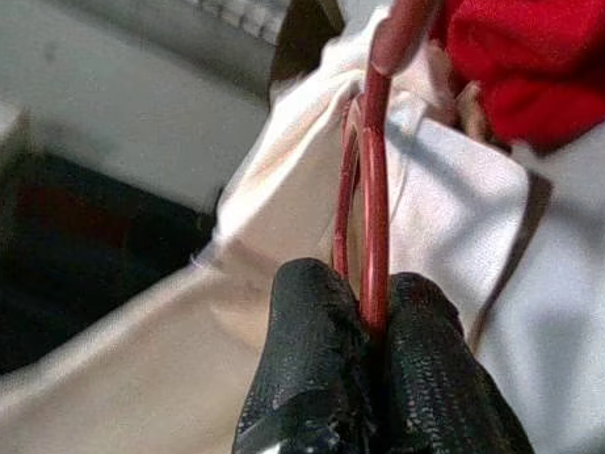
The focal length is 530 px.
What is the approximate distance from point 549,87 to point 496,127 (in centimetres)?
2.8

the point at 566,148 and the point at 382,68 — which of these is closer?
the point at 382,68

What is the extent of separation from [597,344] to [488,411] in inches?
3.89

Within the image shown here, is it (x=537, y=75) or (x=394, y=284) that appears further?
(x=537, y=75)

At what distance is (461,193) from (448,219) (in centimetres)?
1.2

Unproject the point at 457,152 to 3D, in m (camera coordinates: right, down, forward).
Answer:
(0.067, -0.032, 0.226)

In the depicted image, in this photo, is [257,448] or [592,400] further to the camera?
[592,400]

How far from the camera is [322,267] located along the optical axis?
3.41 inches

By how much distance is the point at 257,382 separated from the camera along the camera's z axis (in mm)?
66

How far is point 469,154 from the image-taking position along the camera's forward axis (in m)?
0.221

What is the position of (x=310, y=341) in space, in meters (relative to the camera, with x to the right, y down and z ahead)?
(0.001, 0.015, 0.067)

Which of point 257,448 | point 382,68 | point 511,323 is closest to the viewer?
point 257,448

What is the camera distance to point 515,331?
0.564 ft

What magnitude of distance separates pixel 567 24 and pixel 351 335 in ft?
0.367

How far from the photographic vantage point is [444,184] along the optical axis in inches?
8.98

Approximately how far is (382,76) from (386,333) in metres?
0.041

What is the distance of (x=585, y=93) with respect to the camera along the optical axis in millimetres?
167

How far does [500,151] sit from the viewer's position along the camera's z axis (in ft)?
0.706

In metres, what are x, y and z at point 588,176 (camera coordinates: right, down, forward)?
(0.092, -0.016, 0.166)

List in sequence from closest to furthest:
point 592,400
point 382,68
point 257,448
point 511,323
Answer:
point 257,448
point 382,68
point 592,400
point 511,323

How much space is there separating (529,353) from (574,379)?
0.066 ft

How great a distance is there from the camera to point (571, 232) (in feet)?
0.541

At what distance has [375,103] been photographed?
0.091 meters
